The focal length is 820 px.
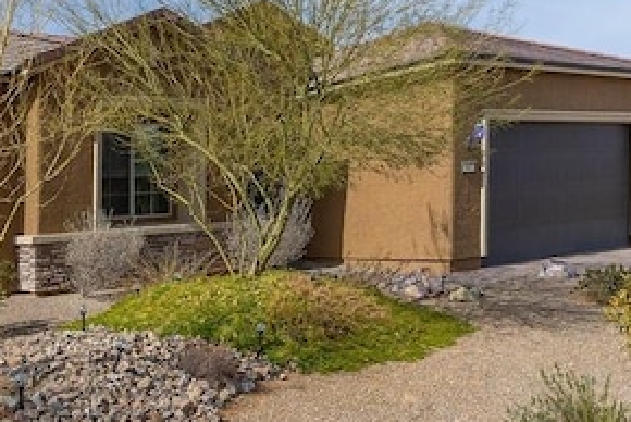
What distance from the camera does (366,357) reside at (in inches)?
325

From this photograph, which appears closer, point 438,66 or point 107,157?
point 438,66

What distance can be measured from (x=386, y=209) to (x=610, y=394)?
8.70 metres

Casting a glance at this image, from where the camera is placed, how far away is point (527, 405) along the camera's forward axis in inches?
268

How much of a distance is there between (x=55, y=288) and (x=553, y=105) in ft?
34.0

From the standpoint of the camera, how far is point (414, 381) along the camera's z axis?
25.2ft

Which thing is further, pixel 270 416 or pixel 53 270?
pixel 53 270

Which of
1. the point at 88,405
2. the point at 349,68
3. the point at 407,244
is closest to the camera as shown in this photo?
the point at 88,405

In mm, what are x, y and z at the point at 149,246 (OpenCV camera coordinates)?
(-2834, 612, 13671)

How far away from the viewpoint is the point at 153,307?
904cm

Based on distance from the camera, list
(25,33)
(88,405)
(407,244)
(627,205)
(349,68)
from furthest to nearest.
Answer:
(627,205) > (407,244) > (349,68) > (25,33) > (88,405)

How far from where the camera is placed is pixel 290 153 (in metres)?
10.0

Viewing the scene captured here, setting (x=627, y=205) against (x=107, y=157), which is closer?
(x=107, y=157)

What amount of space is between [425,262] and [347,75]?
6.13m

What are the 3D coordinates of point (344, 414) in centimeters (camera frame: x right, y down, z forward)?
(22, 162, 660)

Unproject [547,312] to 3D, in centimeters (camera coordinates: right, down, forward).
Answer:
(288, 130, 1107)

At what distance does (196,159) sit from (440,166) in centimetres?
524

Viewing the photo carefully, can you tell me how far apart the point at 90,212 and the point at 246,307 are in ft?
17.8

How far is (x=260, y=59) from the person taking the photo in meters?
9.92

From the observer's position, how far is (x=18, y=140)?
1234 centimetres

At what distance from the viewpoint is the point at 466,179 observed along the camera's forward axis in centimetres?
1533

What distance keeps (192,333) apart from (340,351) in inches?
58.4

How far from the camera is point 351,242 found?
16.6 metres
